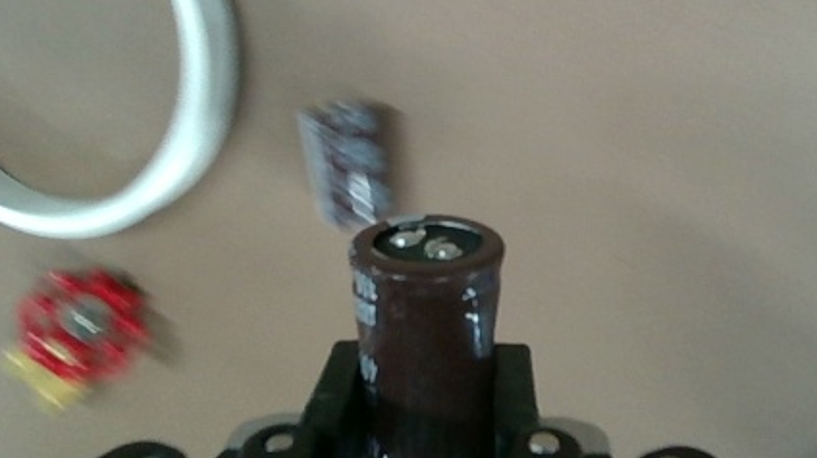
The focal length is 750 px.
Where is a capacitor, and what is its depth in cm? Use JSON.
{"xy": [426, 381], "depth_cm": 13.4}
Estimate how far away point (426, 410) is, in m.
0.14
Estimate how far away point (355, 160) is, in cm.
29.2
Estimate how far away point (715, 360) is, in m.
0.31
